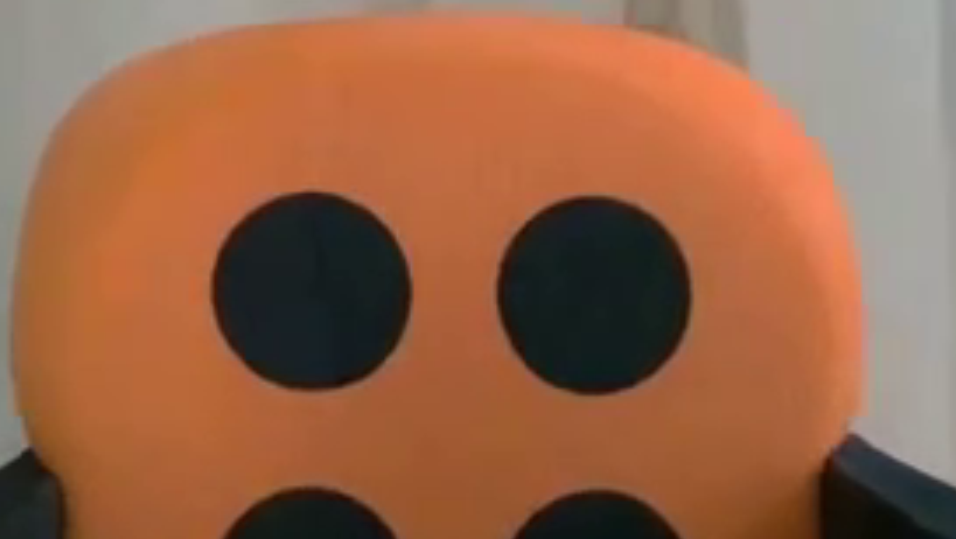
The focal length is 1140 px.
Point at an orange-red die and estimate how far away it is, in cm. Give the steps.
Location: (439, 341)
Edges: (47, 458), (824, 458)
Apparent size = 824 - 47 = 777 px
Physical size: about 6.6 cm
Distance = focal length * physical size / apparent size = 1140 * 6.6 / 777 = 9.7 cm
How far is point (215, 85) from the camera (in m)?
0.100
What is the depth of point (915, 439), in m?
0.186
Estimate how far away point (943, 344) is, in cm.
18.8
